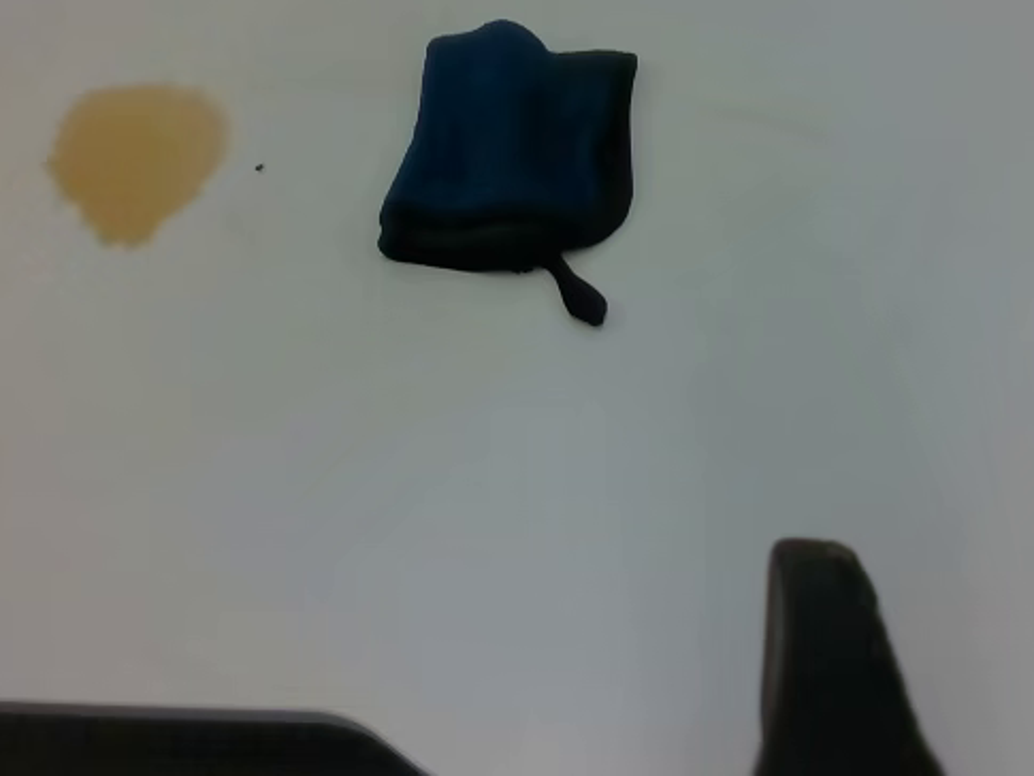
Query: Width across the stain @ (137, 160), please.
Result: 8.0 cm.
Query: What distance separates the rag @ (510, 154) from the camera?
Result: 56.6 cm.
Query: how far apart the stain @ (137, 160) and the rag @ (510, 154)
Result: 17.8 cm.
